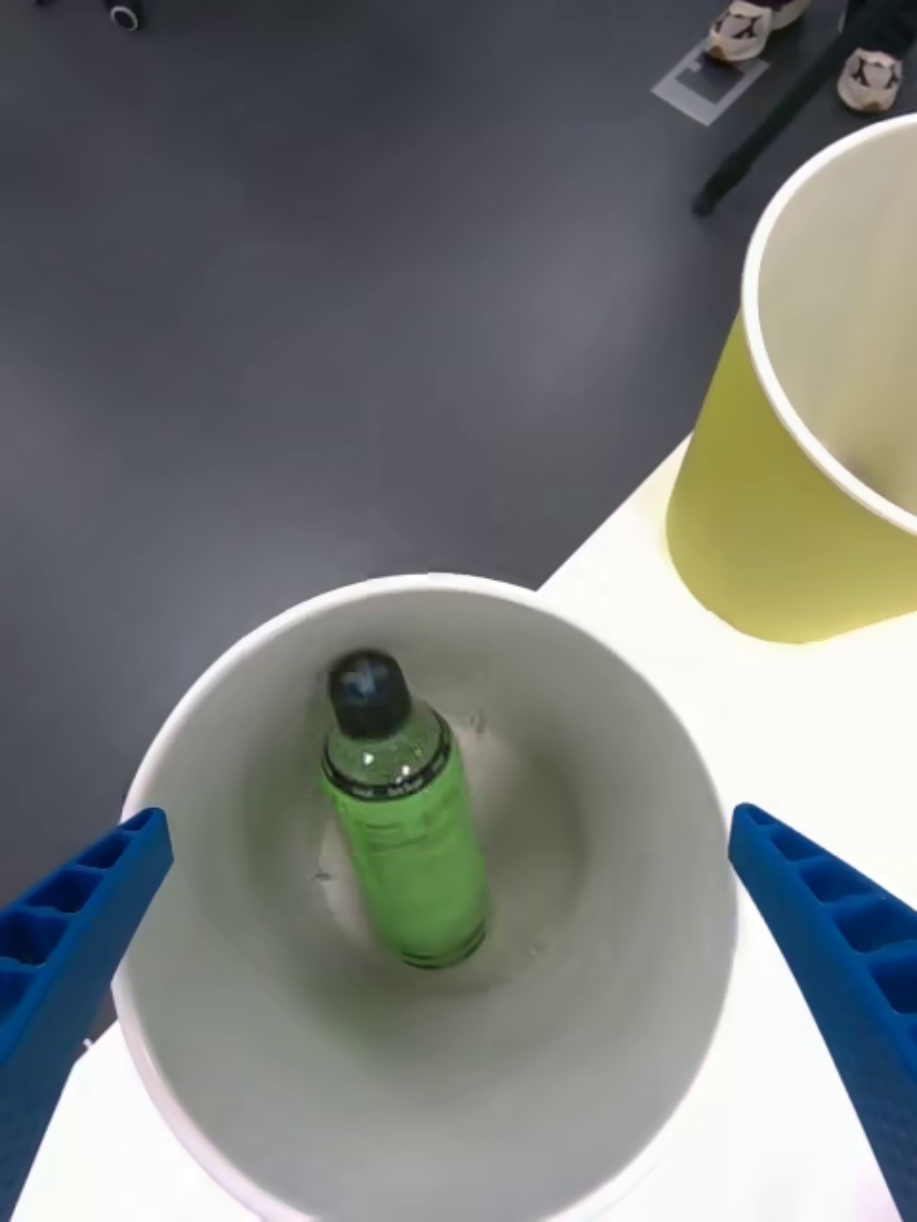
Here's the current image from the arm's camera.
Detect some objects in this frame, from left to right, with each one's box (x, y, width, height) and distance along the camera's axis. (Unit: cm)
white bucket: [115, 577, 621, 645]; 29.1 cm
green bottle: [323, 649, 162, 319]; 30.7 cm
yellow bucket: [667, 116, 250, 526]; 32.3 cm
white sneaker: [837, 50, 67, 63]; 151.9 cm

